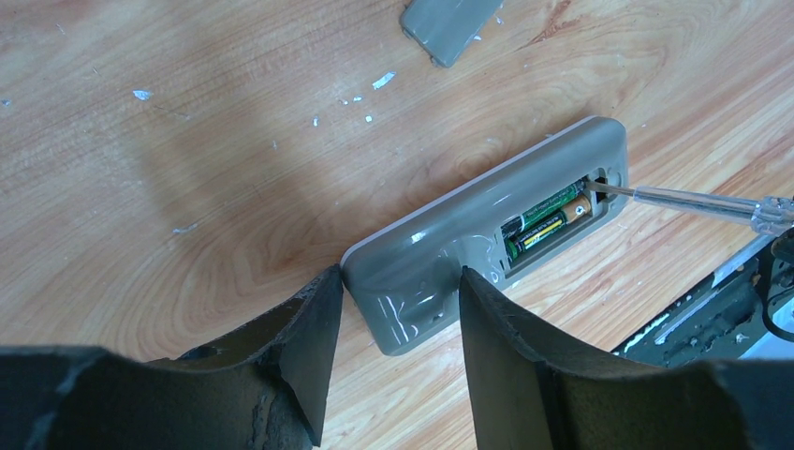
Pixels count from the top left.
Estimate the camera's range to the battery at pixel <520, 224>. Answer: 6.1 in
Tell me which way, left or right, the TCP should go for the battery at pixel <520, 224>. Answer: right
